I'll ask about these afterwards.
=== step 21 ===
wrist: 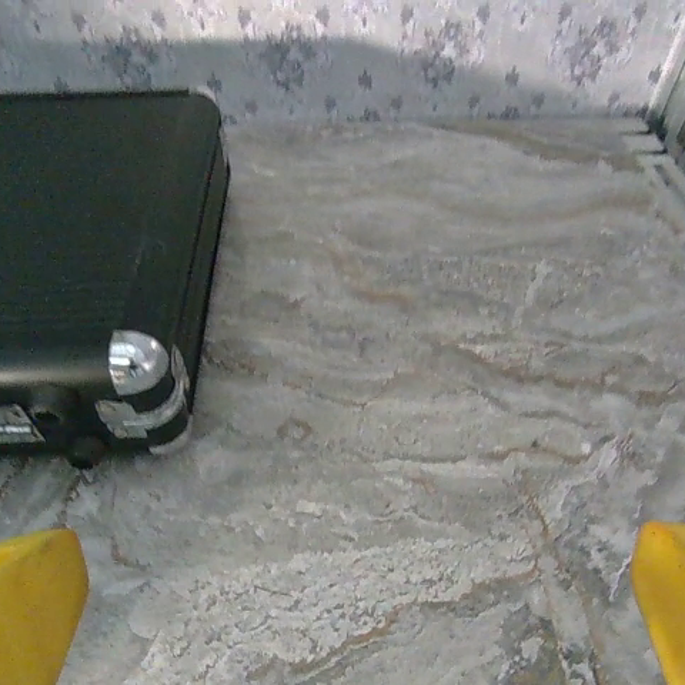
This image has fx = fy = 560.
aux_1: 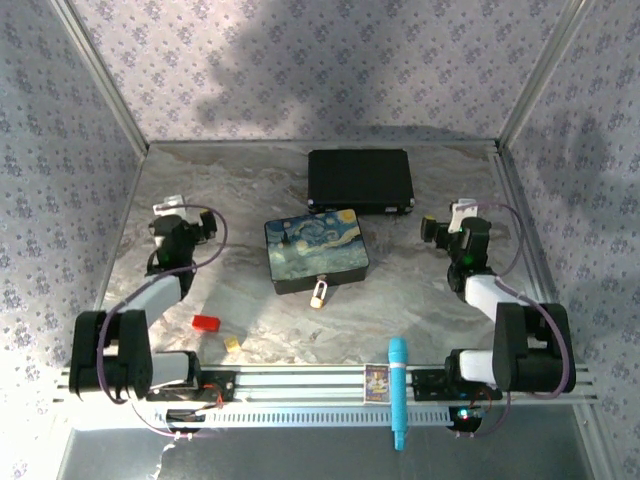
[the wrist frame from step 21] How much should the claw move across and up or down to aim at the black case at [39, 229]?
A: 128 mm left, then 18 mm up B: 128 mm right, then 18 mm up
A
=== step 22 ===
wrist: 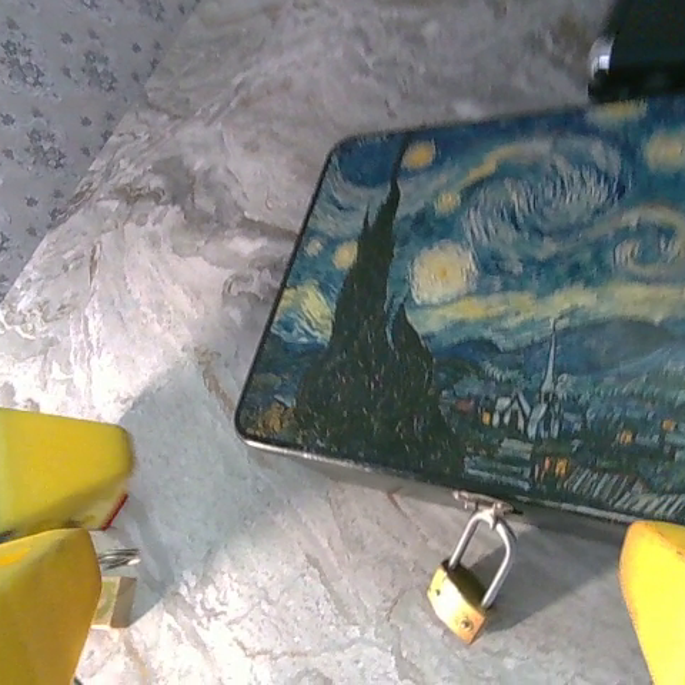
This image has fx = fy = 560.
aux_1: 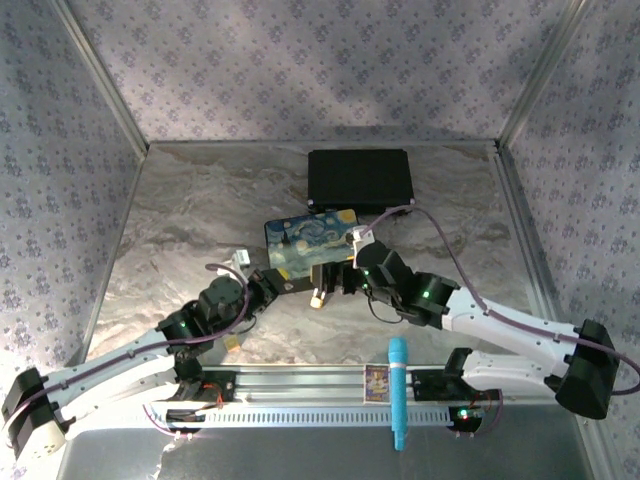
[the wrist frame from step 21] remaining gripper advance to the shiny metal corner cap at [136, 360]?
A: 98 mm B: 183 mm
A
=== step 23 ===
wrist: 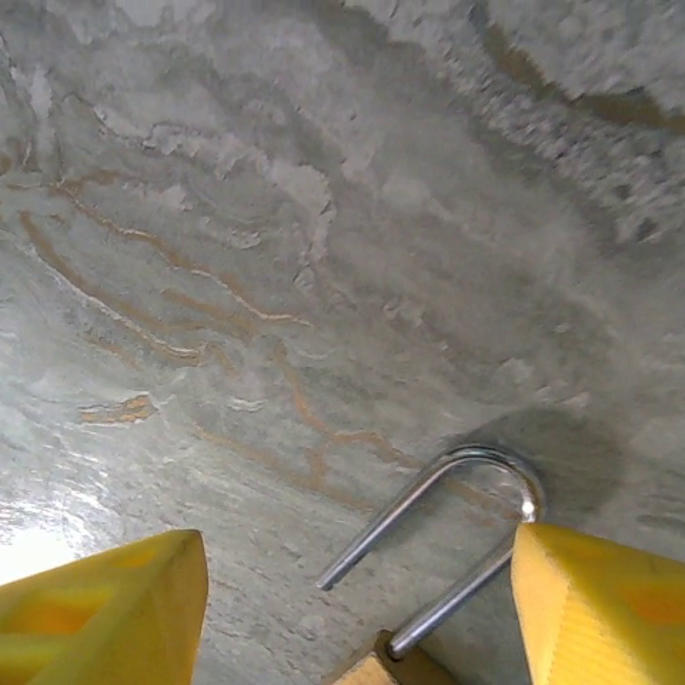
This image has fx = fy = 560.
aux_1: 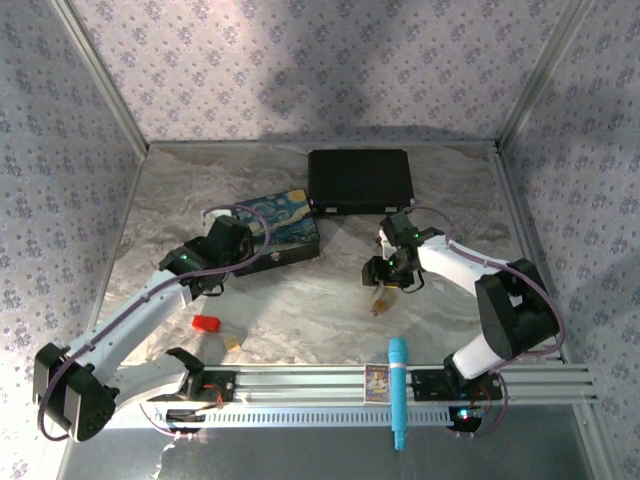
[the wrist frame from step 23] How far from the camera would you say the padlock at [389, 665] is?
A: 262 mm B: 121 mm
B
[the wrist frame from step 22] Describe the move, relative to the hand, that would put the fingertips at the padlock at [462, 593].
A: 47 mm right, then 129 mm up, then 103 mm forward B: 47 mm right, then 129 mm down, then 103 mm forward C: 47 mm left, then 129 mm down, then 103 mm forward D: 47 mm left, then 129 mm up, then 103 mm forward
B
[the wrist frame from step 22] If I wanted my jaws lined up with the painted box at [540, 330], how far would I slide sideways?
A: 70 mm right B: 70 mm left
A
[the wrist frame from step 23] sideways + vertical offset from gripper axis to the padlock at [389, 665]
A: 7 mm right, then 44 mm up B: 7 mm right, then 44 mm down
B
